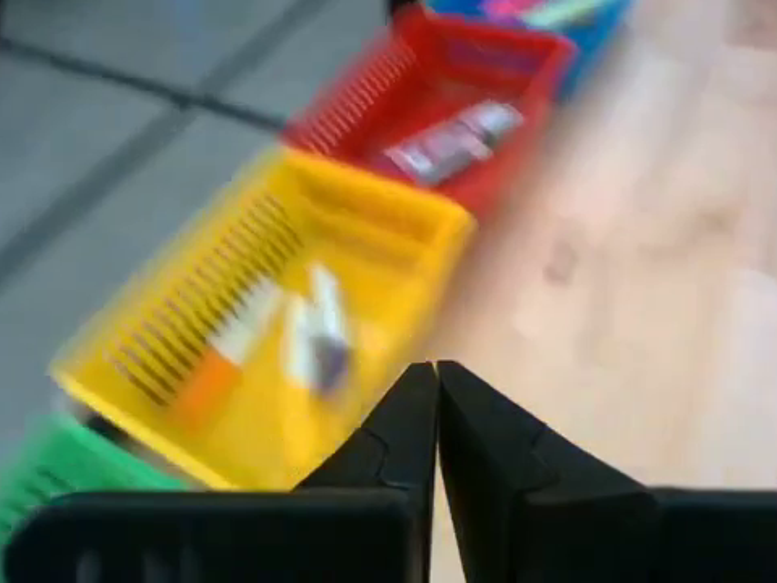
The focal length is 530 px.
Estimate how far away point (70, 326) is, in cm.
139.1
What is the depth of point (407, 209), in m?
0.252
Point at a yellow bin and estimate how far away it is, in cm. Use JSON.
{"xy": [309, 211], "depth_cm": 29.1}
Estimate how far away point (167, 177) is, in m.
1.721
